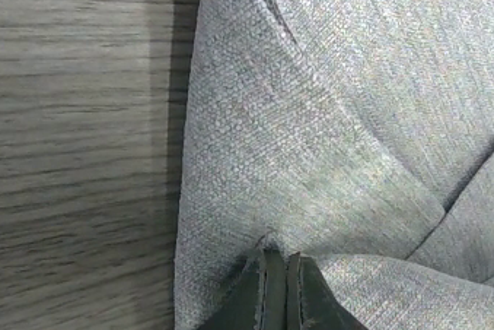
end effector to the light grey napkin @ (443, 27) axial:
71 mm
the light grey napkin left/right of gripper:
right
